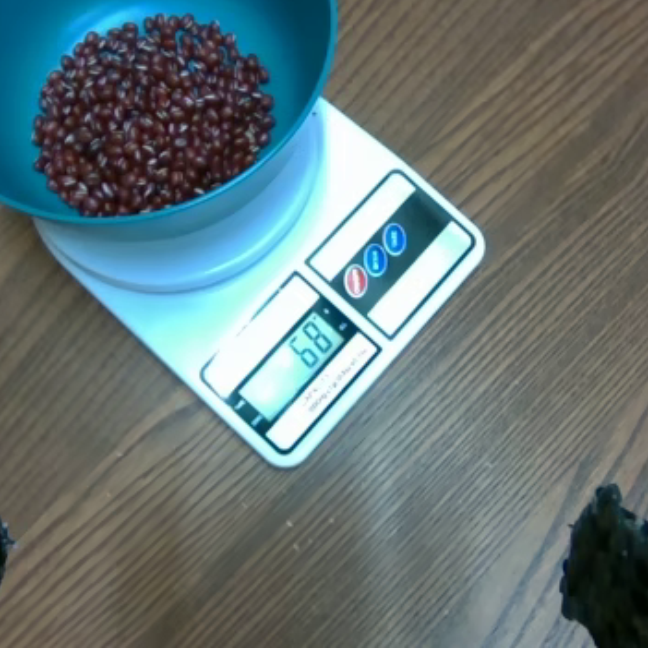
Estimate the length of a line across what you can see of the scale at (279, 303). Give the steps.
Actual span ≈ 14.9 cm
Edges: (157, 354), (366, 135)
Apparent span = √((366 - 157)² + (354 - 135)²) = 303 px
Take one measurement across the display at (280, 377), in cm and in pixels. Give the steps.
Actual span ≈ 5.2 cm
Edges: (253, 407), (329, 324)
Apparent span = √((329 - 253)² + (407 - 324)²) = 113 px
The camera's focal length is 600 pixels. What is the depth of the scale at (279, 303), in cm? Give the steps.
Depth = focal length · actual span / apparent span = 600 · 14.9 / 303 = 29.5 cm
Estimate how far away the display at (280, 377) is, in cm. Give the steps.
Depth = focal length · actual span / apparent span = 600 · 5.2 / 113 = 27.6 cm
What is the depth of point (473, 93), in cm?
33.1
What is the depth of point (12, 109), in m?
0.276
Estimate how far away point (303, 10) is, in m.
0.253
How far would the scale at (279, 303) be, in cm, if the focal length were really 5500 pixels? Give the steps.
Depth = focal length · actual span / apparent span = 5500 · 14.9 / 303 = 270.5 cm
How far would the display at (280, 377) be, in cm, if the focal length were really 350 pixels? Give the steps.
Depth = focal length · actual span / apparent span = 350 · 5.2 / 113 = 16.1 cm
